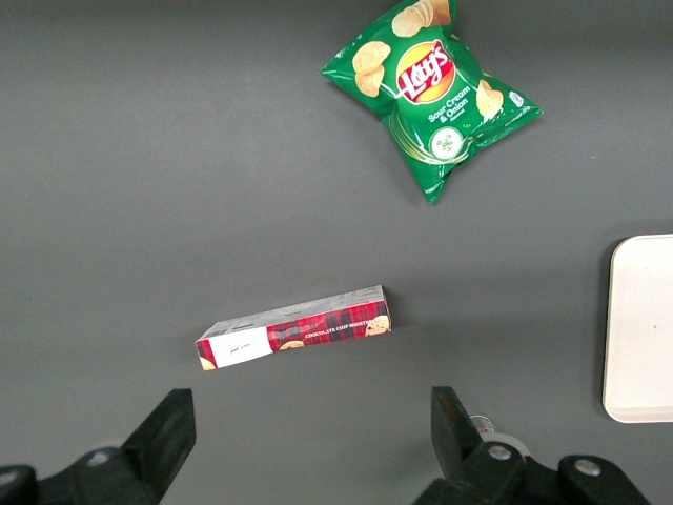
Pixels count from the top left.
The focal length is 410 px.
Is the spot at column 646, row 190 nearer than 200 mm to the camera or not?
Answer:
no
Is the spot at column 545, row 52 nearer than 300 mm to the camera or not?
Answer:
no
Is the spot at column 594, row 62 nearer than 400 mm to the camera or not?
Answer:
no
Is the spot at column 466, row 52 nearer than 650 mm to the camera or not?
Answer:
yes
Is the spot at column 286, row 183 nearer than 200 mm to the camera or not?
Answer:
no
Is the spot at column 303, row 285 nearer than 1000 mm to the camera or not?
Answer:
yes
